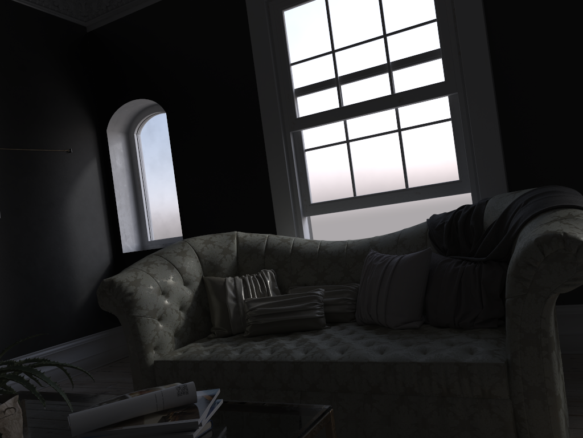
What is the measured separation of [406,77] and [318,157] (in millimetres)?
940

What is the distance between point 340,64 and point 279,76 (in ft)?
1.79

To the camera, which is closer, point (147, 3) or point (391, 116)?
point (391, 116)

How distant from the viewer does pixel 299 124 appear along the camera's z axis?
165 inches

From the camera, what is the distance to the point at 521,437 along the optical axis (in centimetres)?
210

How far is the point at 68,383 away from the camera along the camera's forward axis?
4.49m

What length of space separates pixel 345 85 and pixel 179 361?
2.44 meters

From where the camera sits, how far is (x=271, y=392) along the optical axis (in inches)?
105

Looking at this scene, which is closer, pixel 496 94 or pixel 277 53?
pixel 496 94

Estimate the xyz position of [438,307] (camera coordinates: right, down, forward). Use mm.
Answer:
(803, 428, 2756)

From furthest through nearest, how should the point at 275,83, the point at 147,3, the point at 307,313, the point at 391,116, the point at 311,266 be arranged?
the point at 147,3 → the point at 275,83 → the point at 391,116 → the point at 311,266 → the point at 307,313

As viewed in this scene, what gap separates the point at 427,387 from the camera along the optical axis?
2.26 m

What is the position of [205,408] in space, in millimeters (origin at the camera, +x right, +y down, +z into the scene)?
(-229, 479, 1350)

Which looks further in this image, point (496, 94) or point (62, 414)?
point (496, 94)

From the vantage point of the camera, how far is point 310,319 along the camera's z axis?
3.10 m

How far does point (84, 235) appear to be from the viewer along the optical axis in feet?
16.6

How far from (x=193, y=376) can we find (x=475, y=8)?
9.99ft

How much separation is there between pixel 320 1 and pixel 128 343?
2.97m

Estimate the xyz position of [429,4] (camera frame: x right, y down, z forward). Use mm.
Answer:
(1005, -1634, 3674)

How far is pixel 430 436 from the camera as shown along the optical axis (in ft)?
7.30

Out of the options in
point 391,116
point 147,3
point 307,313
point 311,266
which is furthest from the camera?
point 147,3

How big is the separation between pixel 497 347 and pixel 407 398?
47cm

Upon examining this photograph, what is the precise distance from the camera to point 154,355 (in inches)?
122
